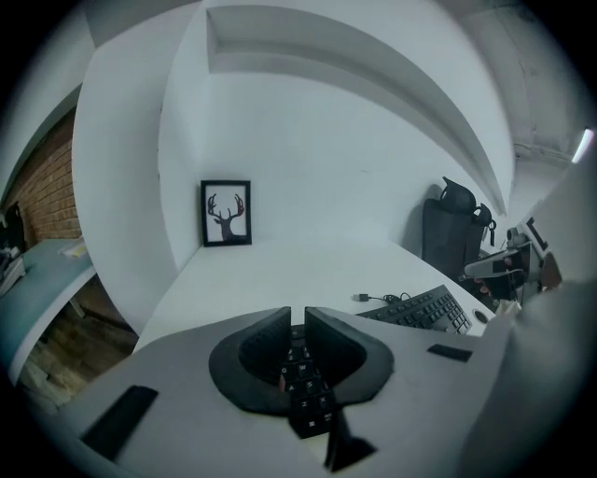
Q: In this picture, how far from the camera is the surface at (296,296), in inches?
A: Around 10.2 in
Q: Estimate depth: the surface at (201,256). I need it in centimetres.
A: Around 33.9 cm
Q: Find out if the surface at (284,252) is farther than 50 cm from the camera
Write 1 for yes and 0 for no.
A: 0
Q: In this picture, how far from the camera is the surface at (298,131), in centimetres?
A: Around 38.3 cm
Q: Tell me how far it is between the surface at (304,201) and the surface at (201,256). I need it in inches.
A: Around 14.2 in
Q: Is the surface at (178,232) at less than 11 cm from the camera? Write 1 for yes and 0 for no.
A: 0
